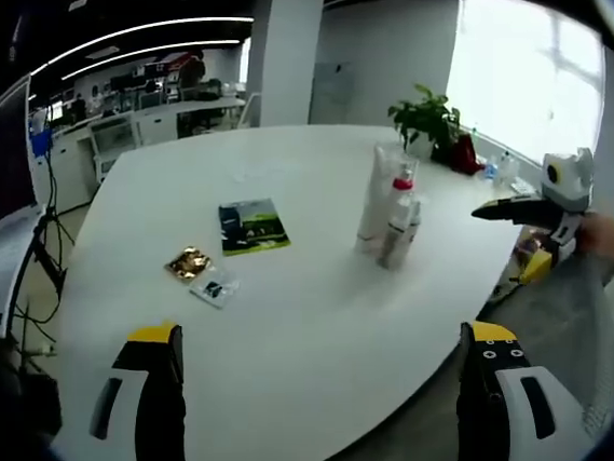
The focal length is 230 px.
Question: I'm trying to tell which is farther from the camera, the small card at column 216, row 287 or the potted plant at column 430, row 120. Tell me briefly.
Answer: My answer is the potted plant.

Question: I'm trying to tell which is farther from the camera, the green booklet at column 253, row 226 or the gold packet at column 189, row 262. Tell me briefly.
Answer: My answer is the green booklet.

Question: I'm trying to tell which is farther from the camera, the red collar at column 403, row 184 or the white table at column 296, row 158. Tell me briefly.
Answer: My answer is the white table.

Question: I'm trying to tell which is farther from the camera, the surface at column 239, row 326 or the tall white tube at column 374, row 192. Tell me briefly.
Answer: My answer is the tall white tube at column 374, row 192.

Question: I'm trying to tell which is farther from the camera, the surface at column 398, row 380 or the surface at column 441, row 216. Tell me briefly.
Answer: My answer is the surface at column 441, row 216.

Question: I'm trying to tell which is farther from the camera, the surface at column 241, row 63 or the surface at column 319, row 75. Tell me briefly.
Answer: My answer is the surface at column 241, row 63.

